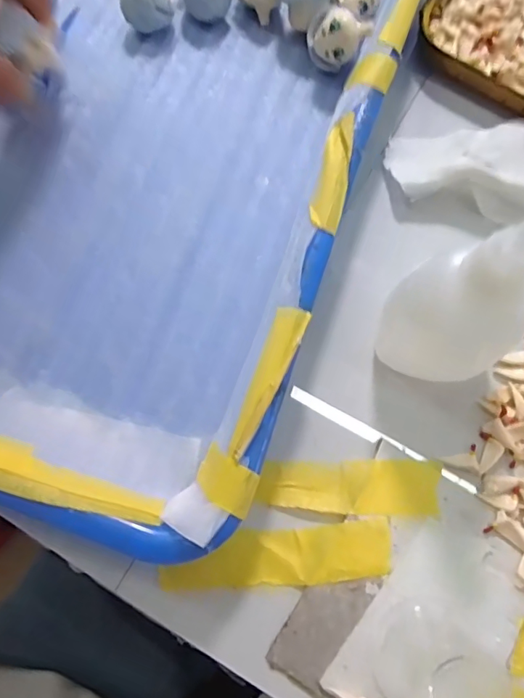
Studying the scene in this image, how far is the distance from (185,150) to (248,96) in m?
0.04

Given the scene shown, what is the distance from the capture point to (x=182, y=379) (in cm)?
20.1

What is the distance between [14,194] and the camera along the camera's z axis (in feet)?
0.73

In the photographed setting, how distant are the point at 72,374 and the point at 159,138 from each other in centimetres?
11.2

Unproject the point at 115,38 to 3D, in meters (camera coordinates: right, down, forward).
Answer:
(-0.071, -0.149, 0.247)

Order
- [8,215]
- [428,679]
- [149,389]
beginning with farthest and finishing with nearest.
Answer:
[8,215] > [149,389] > [428,679]

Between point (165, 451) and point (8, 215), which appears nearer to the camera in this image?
point (165, 451)

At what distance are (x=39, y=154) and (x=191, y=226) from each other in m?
0.08

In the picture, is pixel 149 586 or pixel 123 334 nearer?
pixel 149 586

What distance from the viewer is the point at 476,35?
0.763 ft

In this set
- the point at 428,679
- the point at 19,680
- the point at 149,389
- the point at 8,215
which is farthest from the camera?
the point at 19,680

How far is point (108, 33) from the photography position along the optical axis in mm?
247

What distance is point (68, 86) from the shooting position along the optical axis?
9.27 inches

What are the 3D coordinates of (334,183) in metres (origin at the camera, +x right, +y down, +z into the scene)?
(0.028, -0.063, 0.192)

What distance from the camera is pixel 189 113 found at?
0.23 m

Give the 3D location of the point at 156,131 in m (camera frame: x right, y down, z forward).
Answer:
(-0.048, -0.098, 0.229)

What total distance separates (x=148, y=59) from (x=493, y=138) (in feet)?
0.54

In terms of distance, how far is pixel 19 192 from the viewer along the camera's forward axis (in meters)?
0.22

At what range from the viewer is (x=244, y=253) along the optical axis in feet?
0.70

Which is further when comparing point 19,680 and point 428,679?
point 19,680

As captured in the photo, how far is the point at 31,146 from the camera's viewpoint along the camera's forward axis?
0.23m

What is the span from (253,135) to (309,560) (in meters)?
0.18

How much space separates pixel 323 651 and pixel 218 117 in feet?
0.74
